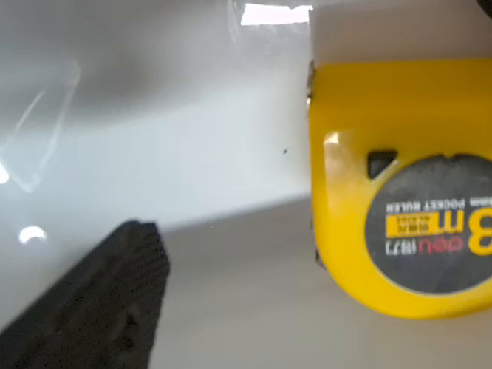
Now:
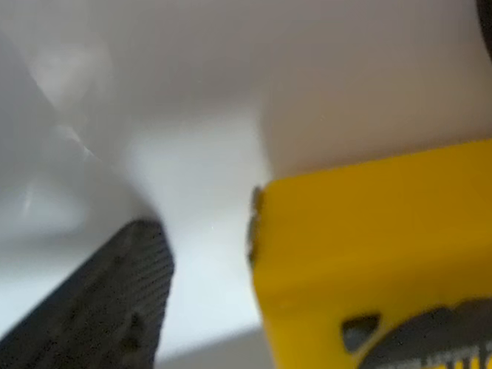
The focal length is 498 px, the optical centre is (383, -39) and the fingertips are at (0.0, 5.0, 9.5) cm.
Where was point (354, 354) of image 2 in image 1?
[374, 181]
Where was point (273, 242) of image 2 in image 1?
[324, 91]
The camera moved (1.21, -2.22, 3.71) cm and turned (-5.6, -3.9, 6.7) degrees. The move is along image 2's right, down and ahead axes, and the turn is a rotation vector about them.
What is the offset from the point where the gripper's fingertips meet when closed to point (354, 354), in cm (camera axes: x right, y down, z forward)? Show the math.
In image 1: (374, 181)
Lens distortion: small
Without the rotation = (374, 181) rotated by (5.6, 3.9, -6.7) degrees = (430, 123)
Parallax in y = 123 - 354 = -231 px
Pixels from centre = 123 - (-39) = 162 px
Depth = (focal length × move down - pixels from centre × move ahead) / parallax = (498 × (-2.22) - 162 × 3.71) / (-231) = (-1105.56 - 601.02) / (-231) = -1706.58 / (-231) = 7.4 cm
Right of the camera ≈ -0.4 cm
Down from the camera ≈ 5.5 cm
From the fingertips = (right, down, depth) - fingertips = (-0.4, 5.5, 7.4) - (0.0, 5.0, 9.5) = (-0.4, 0.5, -2.1) cm
Between the fingers? yes
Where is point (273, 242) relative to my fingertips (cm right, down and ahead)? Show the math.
In image 1: (324, 91)
Lens distortion: small
Without the rotation = (324, 91) rotated by (5.6, 3.9, -6.7) degrees = (371, 44)
Parallax in y = 44 - 242 = -198 px
Pixels from centre = 44 - (-39) = 83 px
Depth = (focal length × move down - pixels from centre × move ahead) / parallax = (498 × (-2.22) - 83 × 3.71) / (-198) = (-1105.56 - 307.93) / (-198) = -1413.49 / (-198) = 7.1 cm
Right of the camera ≈ -1.6 cm
Down from the camera ≈ 3.8 cm
From the fingertips = (right, down, depth) - fingertips = (-1.6, 3.8, 7.1) - (0.0, 5.0, 9.5) = (-1.6, -1.2, -2.4) cm
Between the fingers? no
